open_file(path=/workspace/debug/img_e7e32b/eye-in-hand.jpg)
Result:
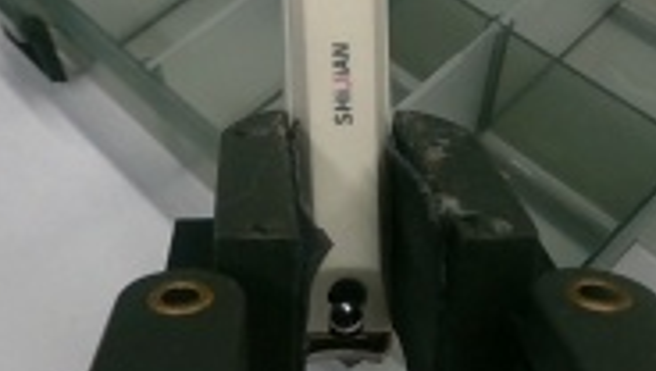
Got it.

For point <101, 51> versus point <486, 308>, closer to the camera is point <486, 308>.
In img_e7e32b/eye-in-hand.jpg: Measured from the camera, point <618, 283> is 0.078 m away.
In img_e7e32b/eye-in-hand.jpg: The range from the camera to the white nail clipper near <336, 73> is 0.102 m.
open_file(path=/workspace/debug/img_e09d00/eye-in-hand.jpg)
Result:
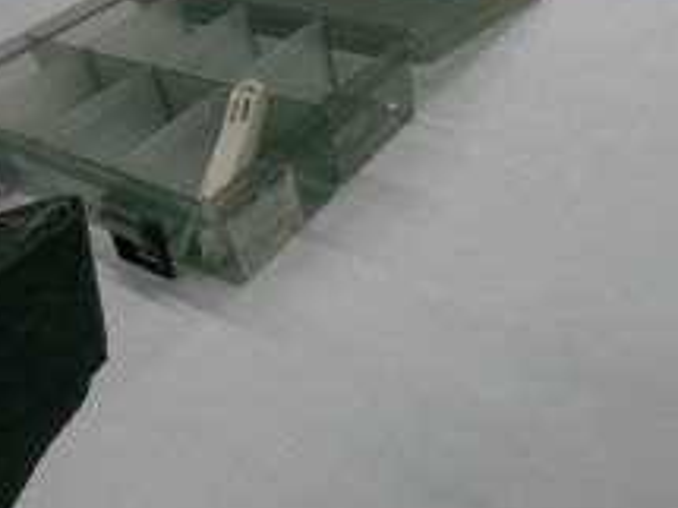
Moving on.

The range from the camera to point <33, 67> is 0.352 m.
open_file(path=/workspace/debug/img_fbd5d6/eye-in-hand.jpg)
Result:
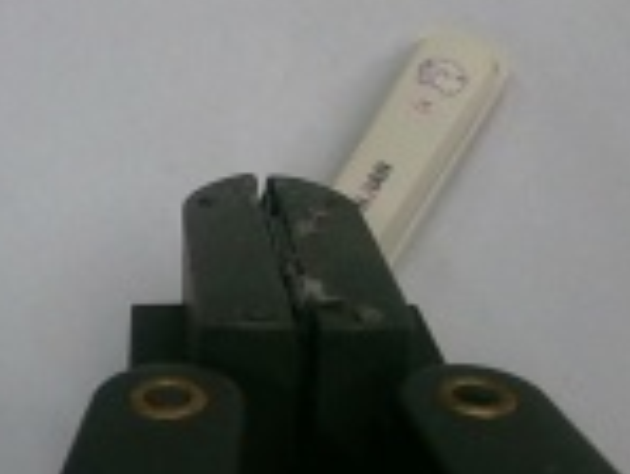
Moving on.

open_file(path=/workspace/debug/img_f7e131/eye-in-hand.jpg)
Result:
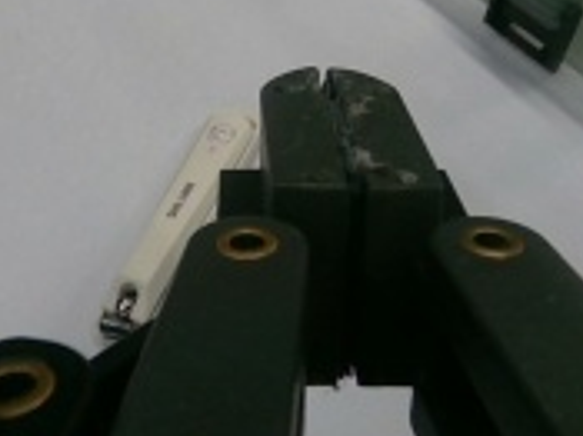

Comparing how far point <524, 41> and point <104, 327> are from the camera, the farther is point <524, 41>.
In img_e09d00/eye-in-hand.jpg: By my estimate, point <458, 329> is 0.220 m from the camera.
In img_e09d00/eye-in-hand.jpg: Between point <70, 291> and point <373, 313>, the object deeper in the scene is point <373, 313>.
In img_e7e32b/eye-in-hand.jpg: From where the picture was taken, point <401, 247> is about 0.096 m away.
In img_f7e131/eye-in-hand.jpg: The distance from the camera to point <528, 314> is 0.066 m.
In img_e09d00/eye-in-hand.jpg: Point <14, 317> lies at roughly 0.073 m from the camera.
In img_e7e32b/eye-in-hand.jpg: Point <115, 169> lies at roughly 0.206 m from the camera.
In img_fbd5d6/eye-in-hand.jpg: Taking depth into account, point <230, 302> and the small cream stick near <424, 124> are 0.063 m apart.
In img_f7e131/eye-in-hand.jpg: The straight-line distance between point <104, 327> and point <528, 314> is 0.126 m.
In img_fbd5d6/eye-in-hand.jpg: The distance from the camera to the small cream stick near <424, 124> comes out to 0.138 m.
